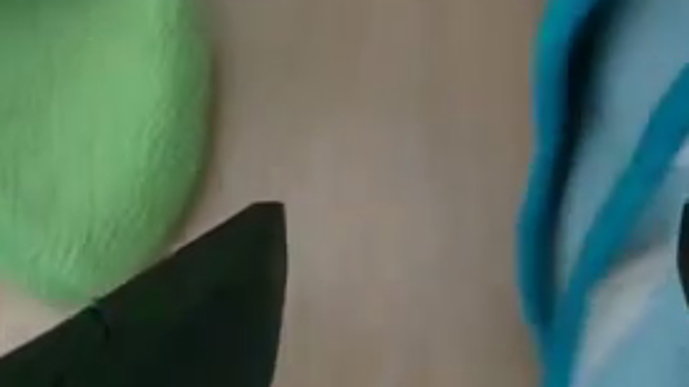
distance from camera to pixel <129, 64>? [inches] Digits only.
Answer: 5.6
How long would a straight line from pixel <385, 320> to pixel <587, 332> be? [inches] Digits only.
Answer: 1.4
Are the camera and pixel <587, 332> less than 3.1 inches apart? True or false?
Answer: False.
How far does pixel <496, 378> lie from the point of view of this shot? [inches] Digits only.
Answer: 5.6
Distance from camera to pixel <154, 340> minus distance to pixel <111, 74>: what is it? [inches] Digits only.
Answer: -2.8
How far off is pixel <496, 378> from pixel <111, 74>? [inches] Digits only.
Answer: 3.3
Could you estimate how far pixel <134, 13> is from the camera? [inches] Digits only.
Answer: 5.6
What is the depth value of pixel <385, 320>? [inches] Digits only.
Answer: 5.7
